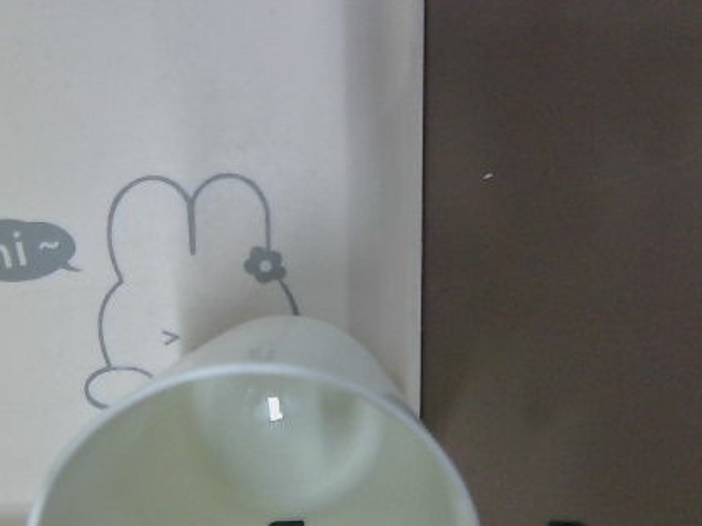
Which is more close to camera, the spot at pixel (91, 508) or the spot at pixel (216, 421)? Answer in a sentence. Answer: Comparing how far the spot at pixel (91, 508) and the spot at pixel (216, 421) are from the camera, the nearer is the spot at pixel (91, 508).
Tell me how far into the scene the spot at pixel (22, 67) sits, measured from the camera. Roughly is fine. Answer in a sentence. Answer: The camera sees the spot at pixel (22, 67) at a depth of 20 centimetres.
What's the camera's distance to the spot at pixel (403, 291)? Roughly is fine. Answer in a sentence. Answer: From the viewpoint of this photo, the spot at pixel (403, 291) is 21 centimetres away.
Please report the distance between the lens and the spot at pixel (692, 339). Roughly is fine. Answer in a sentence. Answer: From where the picture was taken, the spot at pixel (692, 339) is about 22 centimetres away.
